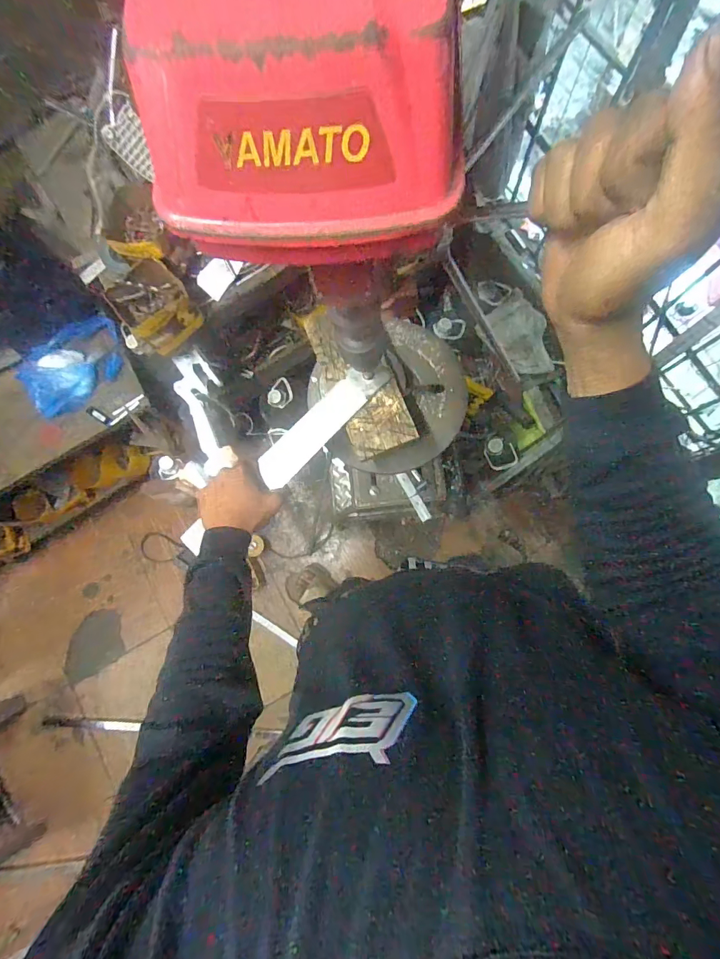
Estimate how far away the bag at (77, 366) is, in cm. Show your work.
Edge pixels: (28, 394), (121, 340)
Real size ≈ 29.7 cm
Apparent size = √((121 - 28)² + (394 - 340)²) = 108 px
Focal length ≈ 420 px
Distance from the camera = focal length · real size / apparent size = 420 · 29.7 / 108 = 115.5 cm
